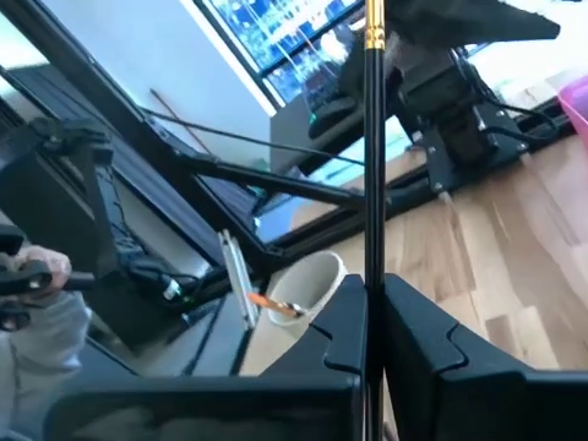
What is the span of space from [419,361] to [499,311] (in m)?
0.32

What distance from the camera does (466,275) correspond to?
38.6cm

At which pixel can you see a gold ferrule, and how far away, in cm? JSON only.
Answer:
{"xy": [374, 30], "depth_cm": 9.8}

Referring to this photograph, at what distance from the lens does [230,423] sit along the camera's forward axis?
0.120ft

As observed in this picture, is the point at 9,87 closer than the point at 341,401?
No

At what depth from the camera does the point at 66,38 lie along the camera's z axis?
1.627 ft

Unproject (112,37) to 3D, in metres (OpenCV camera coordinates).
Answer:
(-1.367, -1.391, 3.173)

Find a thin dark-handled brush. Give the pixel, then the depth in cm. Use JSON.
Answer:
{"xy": [373, 159], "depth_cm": 9.7}

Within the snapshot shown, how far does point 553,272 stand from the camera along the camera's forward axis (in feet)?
1.06

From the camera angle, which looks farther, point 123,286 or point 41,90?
point 41,90

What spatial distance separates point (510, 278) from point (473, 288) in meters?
0.04

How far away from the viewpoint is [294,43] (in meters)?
3.29

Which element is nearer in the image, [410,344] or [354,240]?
[410,344]

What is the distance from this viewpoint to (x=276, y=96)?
3506 mm

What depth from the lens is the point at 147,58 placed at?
3245 mm

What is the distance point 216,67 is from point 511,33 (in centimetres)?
336.0

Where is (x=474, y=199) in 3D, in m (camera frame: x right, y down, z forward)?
(0.221, -0.026, 0.464)

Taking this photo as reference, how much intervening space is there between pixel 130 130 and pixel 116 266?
26.1 cm

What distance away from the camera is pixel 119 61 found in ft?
10.64
